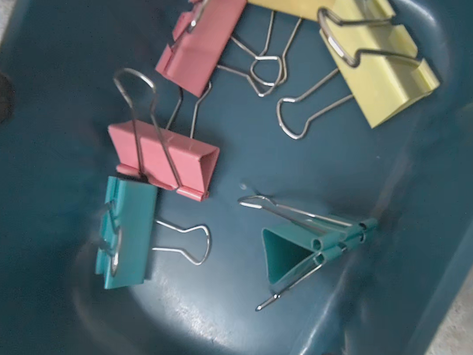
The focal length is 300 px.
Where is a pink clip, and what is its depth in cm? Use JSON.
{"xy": [206, 24], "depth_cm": 14.1}
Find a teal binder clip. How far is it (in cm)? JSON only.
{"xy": [303, 244], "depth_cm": 11.2}
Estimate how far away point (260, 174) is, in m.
0.152
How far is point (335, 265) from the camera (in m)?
0.147
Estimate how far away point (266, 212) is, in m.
0.152
